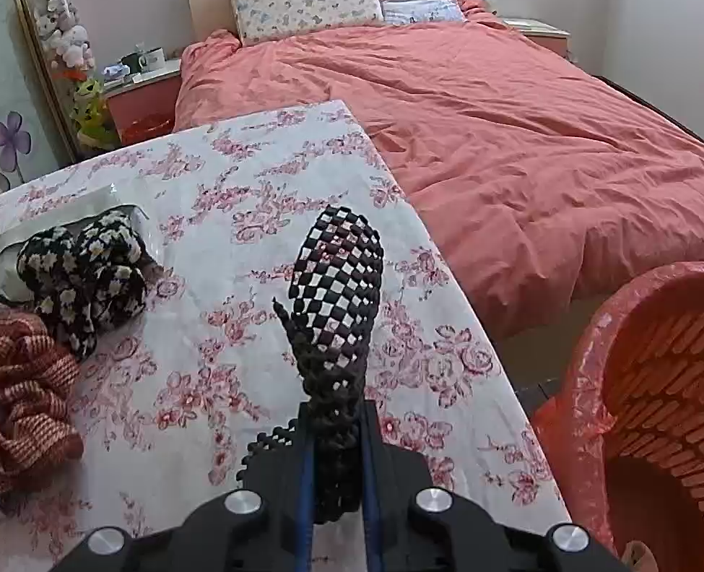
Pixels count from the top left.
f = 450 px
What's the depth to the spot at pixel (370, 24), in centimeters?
181.5 centimeters

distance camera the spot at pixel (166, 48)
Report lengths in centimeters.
192.2 centimeters

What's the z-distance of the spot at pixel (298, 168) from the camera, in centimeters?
31.0 centimeters

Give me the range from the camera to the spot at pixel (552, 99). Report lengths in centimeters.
109.3 centimeters

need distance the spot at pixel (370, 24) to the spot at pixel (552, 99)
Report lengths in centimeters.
110.4 centimeters

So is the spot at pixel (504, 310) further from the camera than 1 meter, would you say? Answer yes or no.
no

